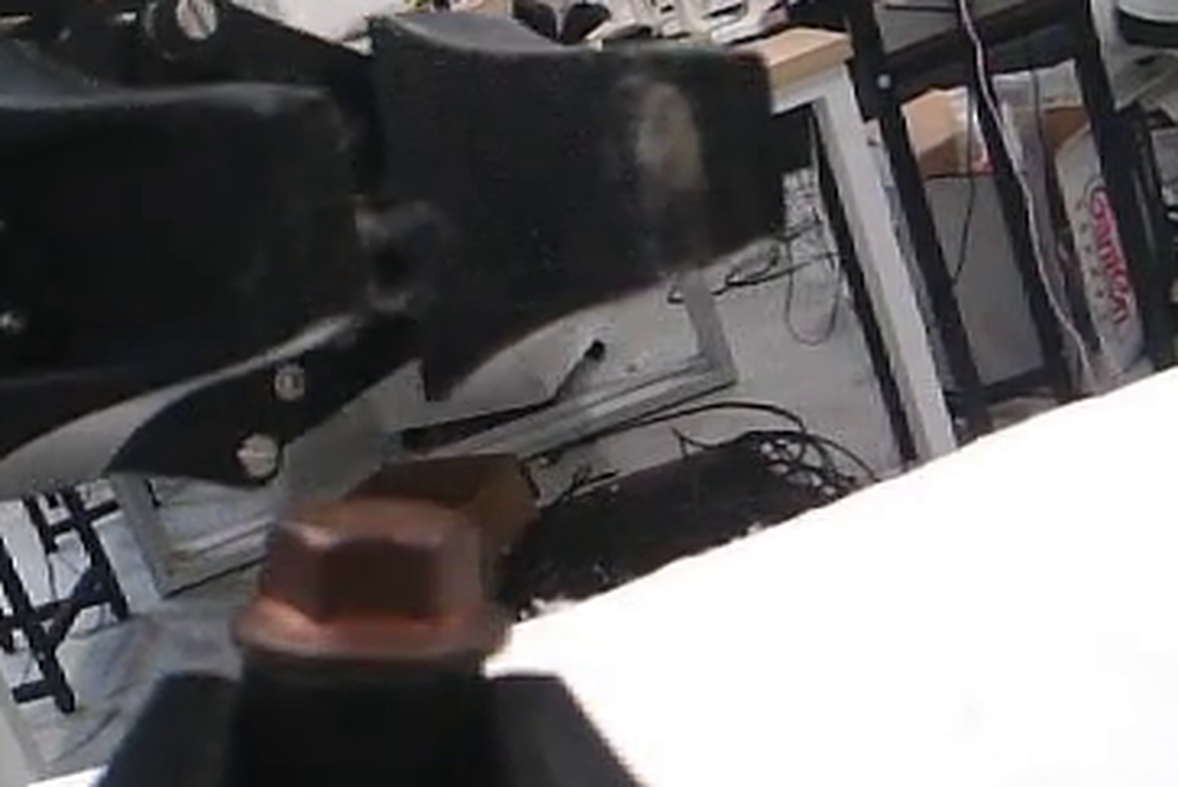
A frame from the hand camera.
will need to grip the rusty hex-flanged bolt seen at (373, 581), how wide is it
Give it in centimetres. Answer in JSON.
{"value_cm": 1.6}
